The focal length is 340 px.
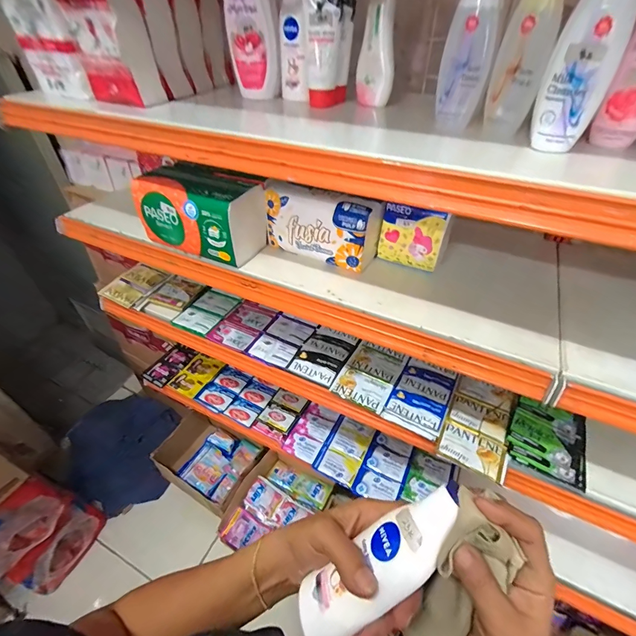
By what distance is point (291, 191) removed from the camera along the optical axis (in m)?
0.508

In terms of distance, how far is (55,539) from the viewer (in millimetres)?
1098

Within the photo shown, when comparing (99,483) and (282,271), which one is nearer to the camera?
(282,271)

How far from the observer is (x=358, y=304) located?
19.09 inches

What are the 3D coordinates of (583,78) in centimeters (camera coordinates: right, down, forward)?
(23.4, -21.2, 30.1)

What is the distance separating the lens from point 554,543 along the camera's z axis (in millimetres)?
733

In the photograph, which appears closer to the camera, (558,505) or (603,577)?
(558,505)

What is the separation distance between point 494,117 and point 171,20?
1.577 feet

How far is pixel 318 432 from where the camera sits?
2.891 ft

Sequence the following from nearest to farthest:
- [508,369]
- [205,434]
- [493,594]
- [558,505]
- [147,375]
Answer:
[493,594] → [508,369] → [558,505] → [147,375] → [205,434]

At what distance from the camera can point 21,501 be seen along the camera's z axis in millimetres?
1019

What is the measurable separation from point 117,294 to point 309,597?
77.2 centimetres

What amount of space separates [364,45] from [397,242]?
10.62 inches

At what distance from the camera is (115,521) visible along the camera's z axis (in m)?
1.368

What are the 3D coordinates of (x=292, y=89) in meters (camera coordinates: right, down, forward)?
(-0.040, -0.354, 0.528)

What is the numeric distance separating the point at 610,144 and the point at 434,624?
1.521ft

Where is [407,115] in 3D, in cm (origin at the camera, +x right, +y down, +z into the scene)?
(13.9, -31.5, 53.1)

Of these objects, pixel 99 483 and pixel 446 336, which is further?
pixel 99 483

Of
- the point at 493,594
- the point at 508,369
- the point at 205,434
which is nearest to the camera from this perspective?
the point at 493,594

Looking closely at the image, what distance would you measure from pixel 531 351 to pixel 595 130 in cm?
24.6

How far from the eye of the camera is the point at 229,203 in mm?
477

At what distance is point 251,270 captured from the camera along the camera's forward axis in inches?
21.71

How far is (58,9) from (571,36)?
62.2cm
